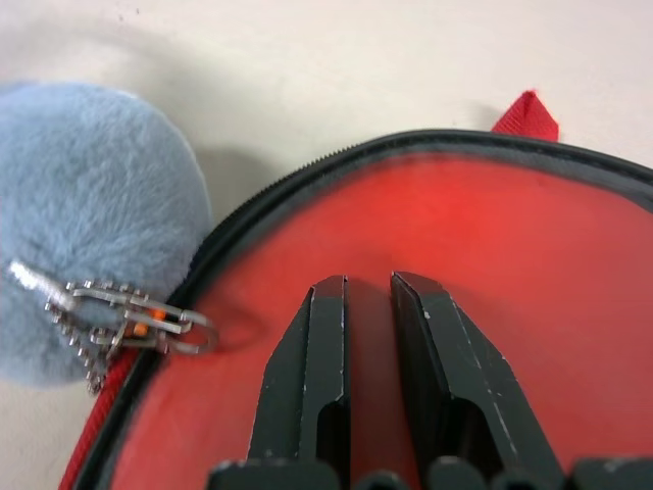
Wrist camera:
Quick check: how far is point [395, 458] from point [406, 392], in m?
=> Approximately 0.013 meters.
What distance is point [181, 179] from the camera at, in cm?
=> About 9.4 centimeters.
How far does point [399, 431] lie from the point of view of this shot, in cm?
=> About 8.2 centimeters.
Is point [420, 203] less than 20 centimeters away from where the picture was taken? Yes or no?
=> yes
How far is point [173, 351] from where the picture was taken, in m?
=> It's about 0.095 meters away.
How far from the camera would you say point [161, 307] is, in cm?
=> About 8.7 centimeters from the camera.
